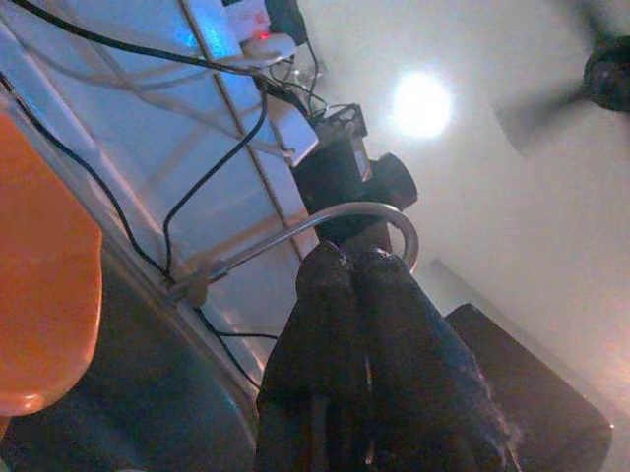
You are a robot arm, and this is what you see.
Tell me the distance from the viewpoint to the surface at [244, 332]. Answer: about 74.0 cm
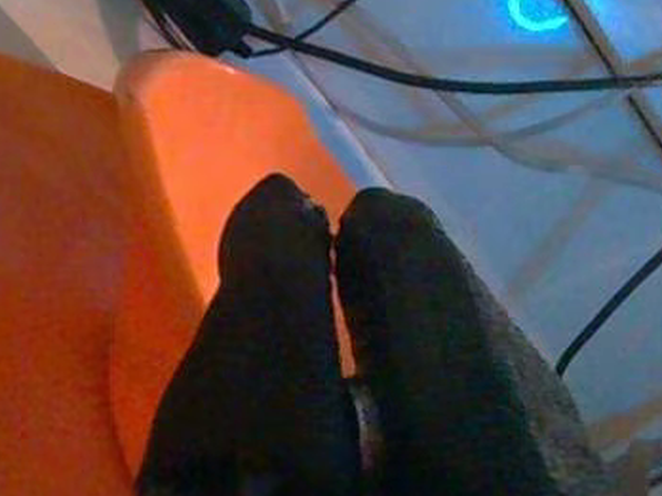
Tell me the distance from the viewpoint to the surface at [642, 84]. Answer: about 45.6 cm
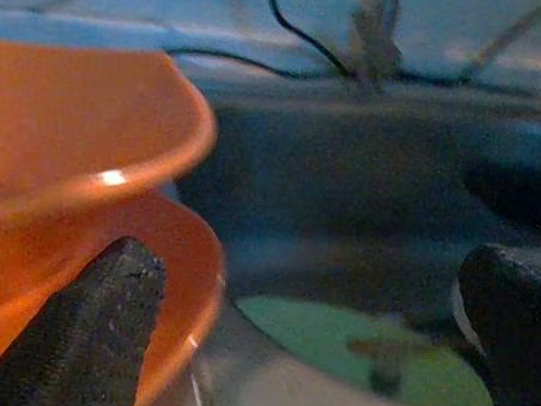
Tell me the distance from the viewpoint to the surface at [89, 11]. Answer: about 46.0 cm
